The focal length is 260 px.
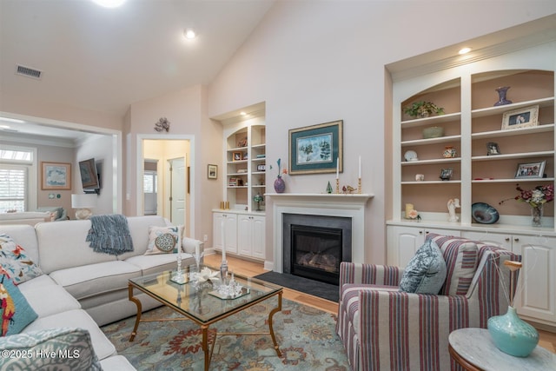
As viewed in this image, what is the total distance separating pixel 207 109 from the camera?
195 inches

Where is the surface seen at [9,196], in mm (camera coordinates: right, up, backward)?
(-6763, -285, -6652)

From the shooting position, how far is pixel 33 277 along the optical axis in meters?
2.17

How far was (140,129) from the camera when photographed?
4.82 metres

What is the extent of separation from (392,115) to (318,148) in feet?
3.24

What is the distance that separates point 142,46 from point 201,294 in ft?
12.4

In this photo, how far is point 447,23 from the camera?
2670mm

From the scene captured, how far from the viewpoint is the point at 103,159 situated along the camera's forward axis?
6391mm

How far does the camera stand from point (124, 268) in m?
2.49

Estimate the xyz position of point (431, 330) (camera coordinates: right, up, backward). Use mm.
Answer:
(888, -840, -1526)

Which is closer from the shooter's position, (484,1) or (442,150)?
(484,1)

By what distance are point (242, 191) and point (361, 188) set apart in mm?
2686

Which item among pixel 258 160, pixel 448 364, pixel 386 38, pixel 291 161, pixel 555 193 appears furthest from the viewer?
pixel 258 160

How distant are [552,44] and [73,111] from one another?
6380 millimetres

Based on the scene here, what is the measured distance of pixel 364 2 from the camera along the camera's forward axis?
10.5ft

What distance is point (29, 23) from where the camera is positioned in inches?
125

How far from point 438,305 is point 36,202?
9.11 m

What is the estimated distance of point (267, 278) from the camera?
3600 mm

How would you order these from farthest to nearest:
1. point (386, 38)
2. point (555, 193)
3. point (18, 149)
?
point (18, 149) → point (386, 38) → point (555, 193)

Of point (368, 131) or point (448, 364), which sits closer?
point (448, 364)

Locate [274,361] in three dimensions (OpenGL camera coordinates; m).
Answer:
(-0.02, -1.23, -1.83)

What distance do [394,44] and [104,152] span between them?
6514mm

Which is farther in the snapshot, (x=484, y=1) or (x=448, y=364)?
(x=484, y=1)
